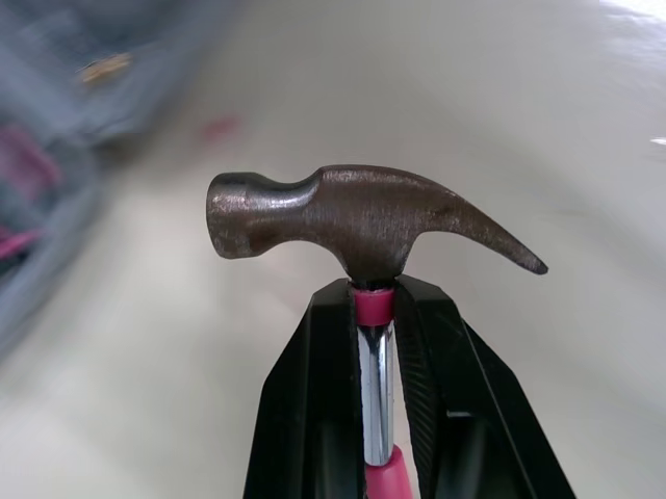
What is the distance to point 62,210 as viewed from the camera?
0.153 m

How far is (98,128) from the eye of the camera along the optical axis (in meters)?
0.142

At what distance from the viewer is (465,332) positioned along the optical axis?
0.073 m

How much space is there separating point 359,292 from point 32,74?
140 mm

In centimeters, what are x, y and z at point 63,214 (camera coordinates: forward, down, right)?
(15.4, -1.4, -10.5)

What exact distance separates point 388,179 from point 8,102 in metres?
0.147

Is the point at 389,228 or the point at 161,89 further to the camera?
the point at 161,89

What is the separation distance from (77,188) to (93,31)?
5.5 cm

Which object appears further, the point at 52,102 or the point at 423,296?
the point at 52,102

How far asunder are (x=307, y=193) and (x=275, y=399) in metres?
0.043

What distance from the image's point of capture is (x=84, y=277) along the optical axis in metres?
0.172

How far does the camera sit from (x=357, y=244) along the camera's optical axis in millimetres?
89

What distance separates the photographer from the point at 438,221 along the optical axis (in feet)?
0.293

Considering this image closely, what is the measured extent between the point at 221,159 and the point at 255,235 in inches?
2.98

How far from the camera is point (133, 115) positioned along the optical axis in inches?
5.40

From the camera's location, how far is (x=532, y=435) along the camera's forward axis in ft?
0.194

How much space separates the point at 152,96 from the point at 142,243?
5.9 cm

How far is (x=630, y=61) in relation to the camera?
0.423 feet

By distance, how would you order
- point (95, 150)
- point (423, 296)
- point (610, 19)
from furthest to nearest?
point (95, 150) → point (610, 19) → point (423, 296)

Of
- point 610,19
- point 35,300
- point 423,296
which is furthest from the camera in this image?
point 35,300

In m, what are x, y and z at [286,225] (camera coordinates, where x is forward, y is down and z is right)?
(0.088, -0.006, -0.011)

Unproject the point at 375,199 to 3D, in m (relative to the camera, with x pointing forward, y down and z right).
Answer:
(0.087, -0.011, 0.008)

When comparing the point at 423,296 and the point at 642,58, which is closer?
the point at 423,296
